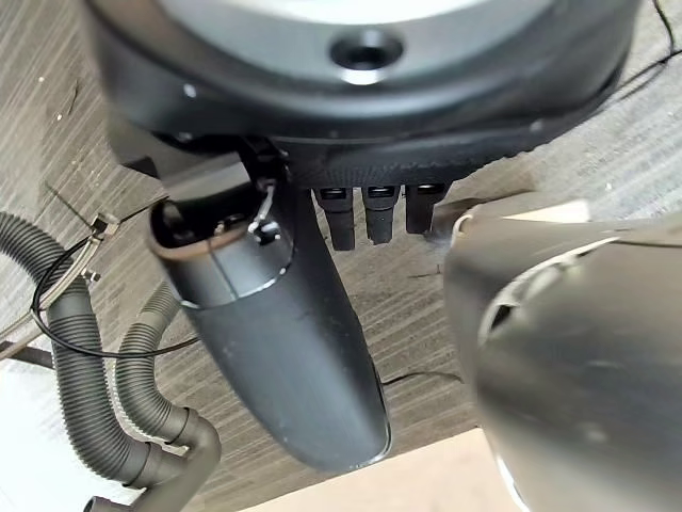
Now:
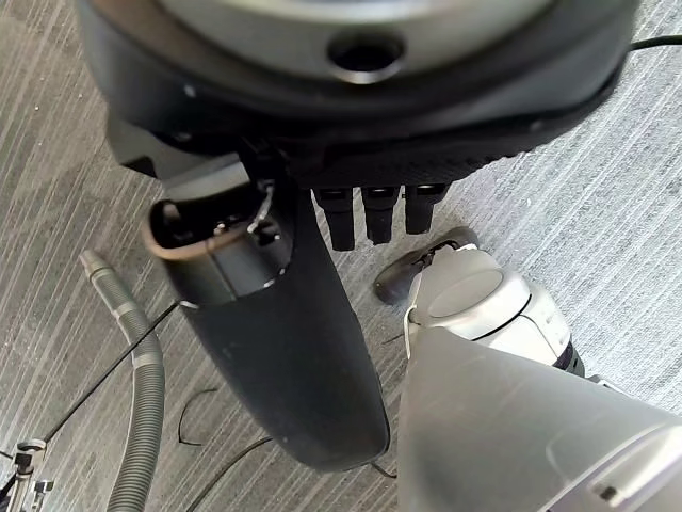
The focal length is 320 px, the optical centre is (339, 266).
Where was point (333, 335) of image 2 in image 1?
on the gripper
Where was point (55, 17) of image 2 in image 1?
out of view
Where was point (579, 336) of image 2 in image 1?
hidden
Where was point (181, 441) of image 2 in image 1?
hidden
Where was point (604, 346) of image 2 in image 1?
hidden
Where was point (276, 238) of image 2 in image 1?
on the gripper
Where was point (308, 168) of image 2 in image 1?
on the gripper
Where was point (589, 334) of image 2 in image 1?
hidden
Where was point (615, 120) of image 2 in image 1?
out of view
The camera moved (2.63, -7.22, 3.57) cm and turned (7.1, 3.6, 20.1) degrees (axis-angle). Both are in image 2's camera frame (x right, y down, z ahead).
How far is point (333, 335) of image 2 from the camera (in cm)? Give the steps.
Match in image 1: it moves with the camera, so can't triangulate
Depth ≈ 8.7 cm
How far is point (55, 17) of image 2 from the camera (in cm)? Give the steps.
Match in image 1: out of view, so can't triangulate
Depth ≈ 63.2 cm
